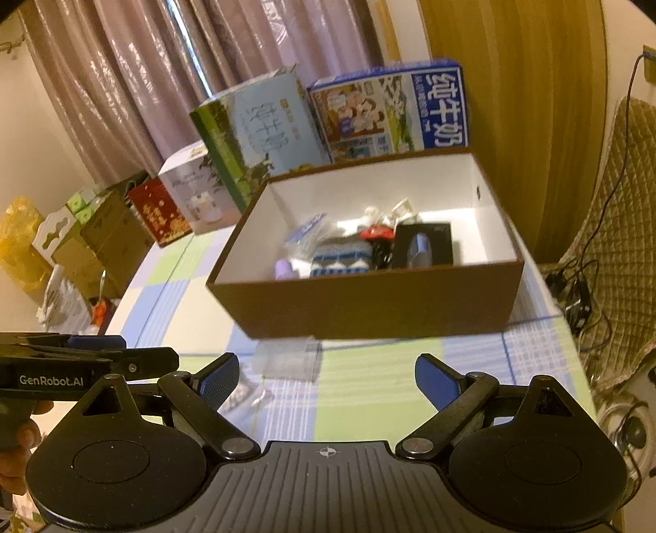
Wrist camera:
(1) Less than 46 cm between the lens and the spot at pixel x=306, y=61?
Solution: No.
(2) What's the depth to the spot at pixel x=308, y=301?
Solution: Roughly 32.3 cm.
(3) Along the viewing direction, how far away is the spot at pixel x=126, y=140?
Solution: Roughly 131.6 cm.
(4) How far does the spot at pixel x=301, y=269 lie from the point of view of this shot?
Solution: Roughly 48.8 cm.
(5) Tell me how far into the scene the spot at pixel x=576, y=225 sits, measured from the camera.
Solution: Roughly 71.5 cm.
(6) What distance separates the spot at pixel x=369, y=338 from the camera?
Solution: Roughly 36.6 cm.
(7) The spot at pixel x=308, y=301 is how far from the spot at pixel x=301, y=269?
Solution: Roughly 17.1 cm.
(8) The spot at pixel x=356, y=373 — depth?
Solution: Roughly 34.5 cm.
